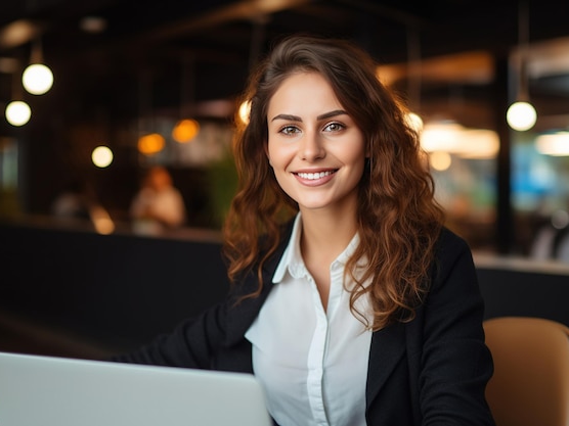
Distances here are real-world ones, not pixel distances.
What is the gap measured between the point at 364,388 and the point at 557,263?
2313mm

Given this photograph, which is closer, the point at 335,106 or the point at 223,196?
the point at 335,106

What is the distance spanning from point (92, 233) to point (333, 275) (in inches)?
181

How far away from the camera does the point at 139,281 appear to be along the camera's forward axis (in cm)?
525

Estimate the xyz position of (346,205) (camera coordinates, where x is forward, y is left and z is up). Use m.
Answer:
(1.51, -0.14, 0.02)

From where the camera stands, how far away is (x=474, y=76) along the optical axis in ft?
29.8

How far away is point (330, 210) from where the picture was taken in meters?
1.51

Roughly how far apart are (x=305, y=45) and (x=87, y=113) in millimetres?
11575

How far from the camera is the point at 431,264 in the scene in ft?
4.51

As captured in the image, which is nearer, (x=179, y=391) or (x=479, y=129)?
(x=179, y=391)

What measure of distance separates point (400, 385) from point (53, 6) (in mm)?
5756

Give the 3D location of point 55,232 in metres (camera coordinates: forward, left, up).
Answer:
(6.21, 2.16, -0.18)

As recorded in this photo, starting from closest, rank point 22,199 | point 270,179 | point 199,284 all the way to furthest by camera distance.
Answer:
point 270,179 < point 199,284 < point 22,199

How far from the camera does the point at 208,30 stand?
798 centimetres

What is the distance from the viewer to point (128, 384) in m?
0.83

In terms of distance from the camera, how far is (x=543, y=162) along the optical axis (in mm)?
9734

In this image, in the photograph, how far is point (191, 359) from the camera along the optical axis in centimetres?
165

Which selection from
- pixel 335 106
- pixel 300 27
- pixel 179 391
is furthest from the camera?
pixel 300 27

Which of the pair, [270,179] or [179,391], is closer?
[179,391]

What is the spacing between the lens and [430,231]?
57.4 inches

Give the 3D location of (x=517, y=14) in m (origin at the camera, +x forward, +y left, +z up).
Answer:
(6.35, -2.23, 1.90)

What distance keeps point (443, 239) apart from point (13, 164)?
1853 cm

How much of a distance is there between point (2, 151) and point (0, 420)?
19281 mm
